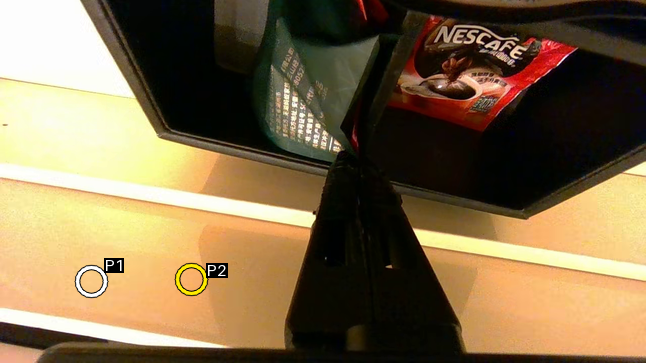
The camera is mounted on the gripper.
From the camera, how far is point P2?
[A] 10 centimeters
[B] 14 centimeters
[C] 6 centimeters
B
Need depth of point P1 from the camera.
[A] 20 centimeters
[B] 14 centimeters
B
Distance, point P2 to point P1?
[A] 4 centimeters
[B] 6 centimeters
A
